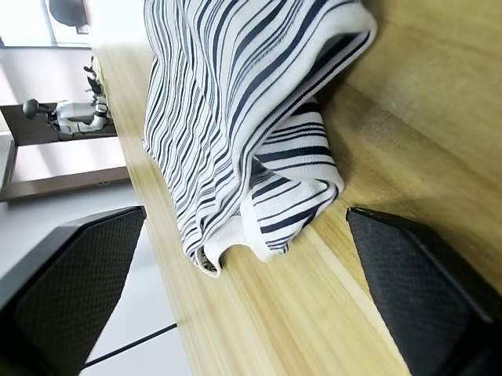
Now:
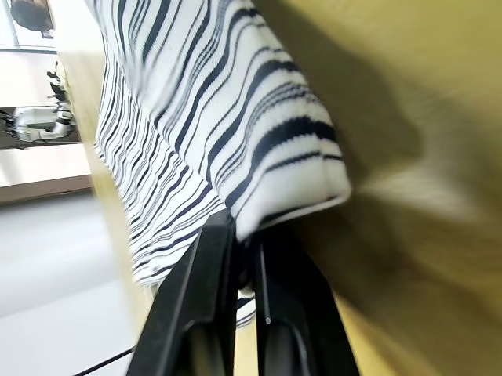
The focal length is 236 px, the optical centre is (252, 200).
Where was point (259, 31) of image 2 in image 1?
out of view
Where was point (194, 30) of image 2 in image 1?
out of view
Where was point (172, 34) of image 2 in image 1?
out of view
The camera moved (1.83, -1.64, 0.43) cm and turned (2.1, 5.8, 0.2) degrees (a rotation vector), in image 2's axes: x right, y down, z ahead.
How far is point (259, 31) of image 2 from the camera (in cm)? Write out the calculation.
Same point in image 1: out of view, so can't triangulate
Estimated depth ≈ 6.9 cm
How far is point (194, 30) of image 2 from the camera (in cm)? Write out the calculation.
Same point in image 1: out of view, so can't triangulate
Estimated depth ≈ 8.3 cm
